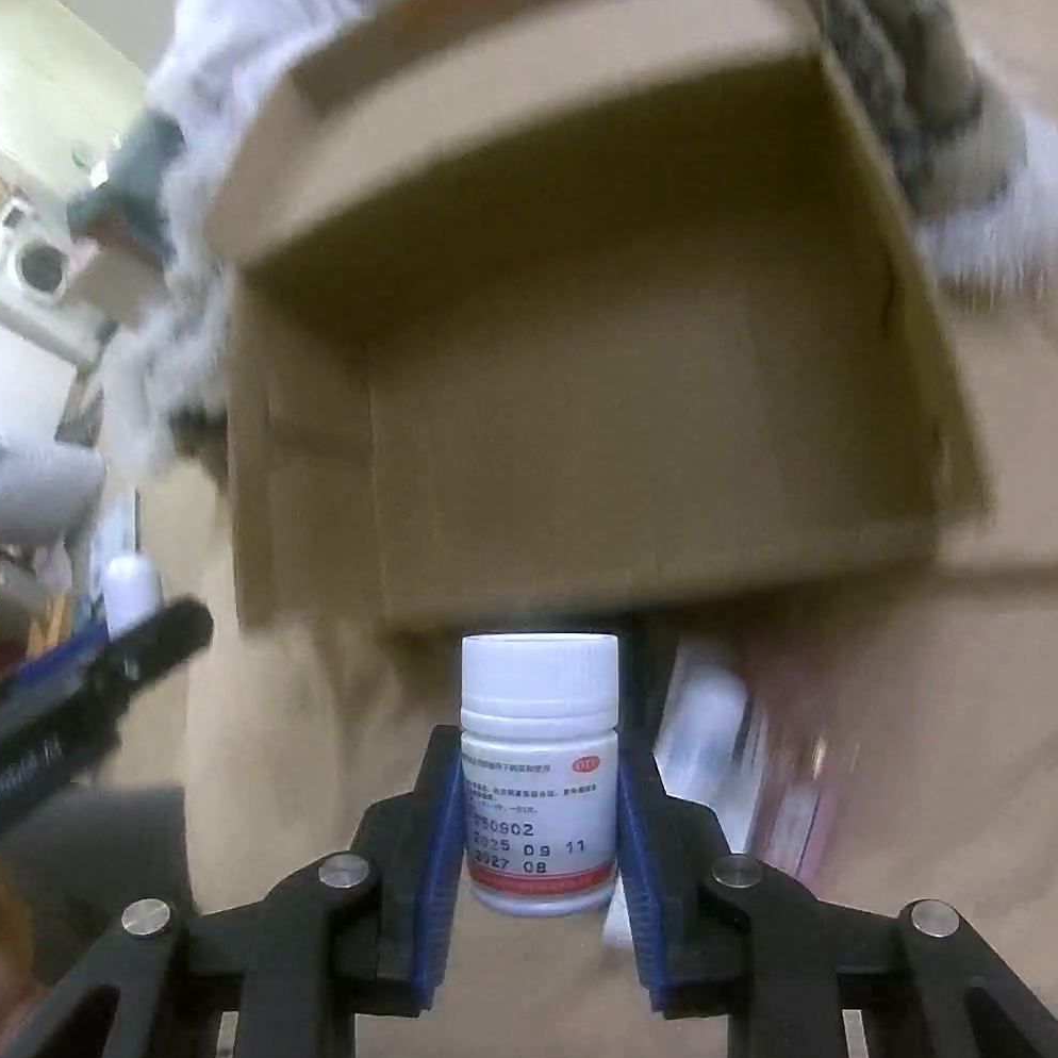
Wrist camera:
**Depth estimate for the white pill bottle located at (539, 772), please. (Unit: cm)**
10.0

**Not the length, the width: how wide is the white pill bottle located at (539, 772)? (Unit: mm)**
25

